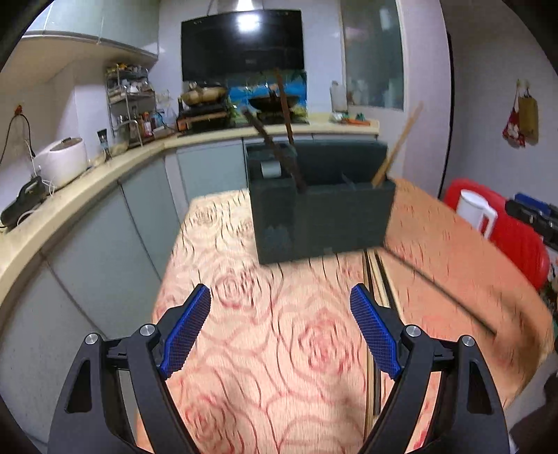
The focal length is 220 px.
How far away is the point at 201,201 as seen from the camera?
52.6 centimetres

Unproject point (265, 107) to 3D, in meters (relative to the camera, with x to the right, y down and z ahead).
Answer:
(-0.075, -0.729, 1.116)

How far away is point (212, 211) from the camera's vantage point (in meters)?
0.475

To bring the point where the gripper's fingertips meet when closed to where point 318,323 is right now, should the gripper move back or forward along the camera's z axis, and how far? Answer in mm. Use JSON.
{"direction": "forward", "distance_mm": 98}

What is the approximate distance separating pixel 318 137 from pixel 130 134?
1110mm

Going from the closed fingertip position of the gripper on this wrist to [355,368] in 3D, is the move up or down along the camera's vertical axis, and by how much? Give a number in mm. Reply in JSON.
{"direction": "down", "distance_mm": 104}

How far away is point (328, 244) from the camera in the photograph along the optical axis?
31.1cm

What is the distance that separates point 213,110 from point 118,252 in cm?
89.7

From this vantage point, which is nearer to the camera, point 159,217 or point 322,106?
point 159,217

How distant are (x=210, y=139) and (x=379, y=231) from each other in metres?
0.978

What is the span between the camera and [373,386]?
0.155 metres

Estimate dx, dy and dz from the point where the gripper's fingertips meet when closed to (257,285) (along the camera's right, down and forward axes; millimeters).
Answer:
(-29, 38, 155)

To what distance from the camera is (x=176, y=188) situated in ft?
3.680

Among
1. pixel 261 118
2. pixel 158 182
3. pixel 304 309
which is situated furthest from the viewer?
pixel 261 118

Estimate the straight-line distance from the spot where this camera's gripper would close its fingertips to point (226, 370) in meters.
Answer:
0.130

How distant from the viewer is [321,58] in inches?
47.66

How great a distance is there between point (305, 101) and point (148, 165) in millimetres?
1198

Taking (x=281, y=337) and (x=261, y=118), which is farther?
(x=261, y=118)

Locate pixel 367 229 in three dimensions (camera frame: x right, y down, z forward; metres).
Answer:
(0.134, -0.003, 0.307)

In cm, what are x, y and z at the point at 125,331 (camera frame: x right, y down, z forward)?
(-52.5, 34.2, 54.1)

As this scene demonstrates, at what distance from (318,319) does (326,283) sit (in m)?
0.059

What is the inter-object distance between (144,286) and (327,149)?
0.846 meters

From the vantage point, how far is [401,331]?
0.230 ft

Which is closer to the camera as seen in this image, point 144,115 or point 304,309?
point 304,309

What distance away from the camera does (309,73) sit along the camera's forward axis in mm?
1282

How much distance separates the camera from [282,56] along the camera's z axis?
1114 mm

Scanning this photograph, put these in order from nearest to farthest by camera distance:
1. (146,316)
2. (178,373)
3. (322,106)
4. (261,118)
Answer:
(178,373), (146,316), (261,118), (322,106)
